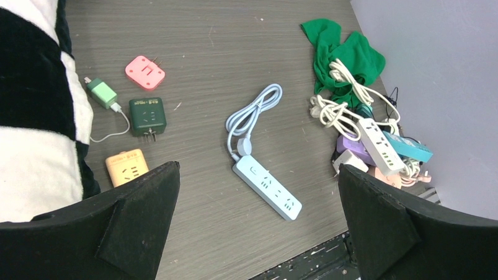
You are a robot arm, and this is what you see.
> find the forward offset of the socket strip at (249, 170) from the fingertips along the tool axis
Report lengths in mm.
218 millimetres
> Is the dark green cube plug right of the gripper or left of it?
left
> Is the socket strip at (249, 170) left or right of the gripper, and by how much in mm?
left by 26 millimetres
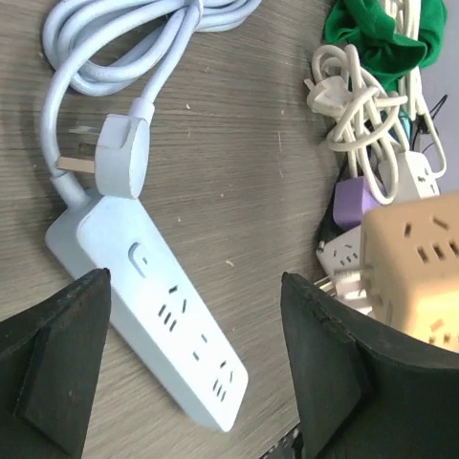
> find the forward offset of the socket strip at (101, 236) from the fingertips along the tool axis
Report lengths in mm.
39 millimetres
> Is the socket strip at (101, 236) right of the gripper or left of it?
left
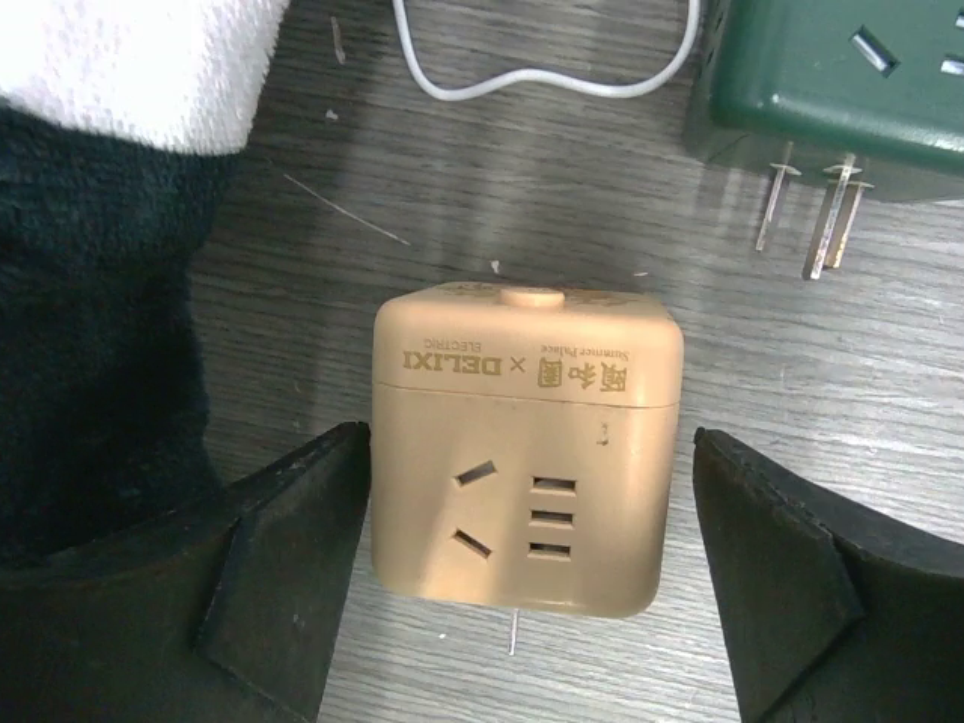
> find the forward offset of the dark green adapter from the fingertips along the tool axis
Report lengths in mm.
14 millimetres
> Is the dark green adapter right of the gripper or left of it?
right
